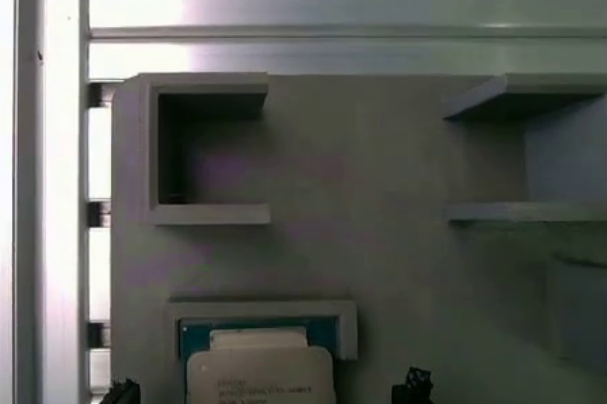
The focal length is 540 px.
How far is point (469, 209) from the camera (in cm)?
15.7
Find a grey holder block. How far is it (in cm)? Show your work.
Pixel: (579, 178)
Opposite edges: (537, 76), (540, 219)
Span in pixels = sqrt((540 - 537)^2 + (219 - 76)^2) = 143 px
Physical span: about 3.7 cm
Depth = focal length * physical span / span in pixels = 540 * 3.7 / 143 = 14.0 cm
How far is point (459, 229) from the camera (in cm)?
17.4
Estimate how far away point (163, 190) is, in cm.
14.0
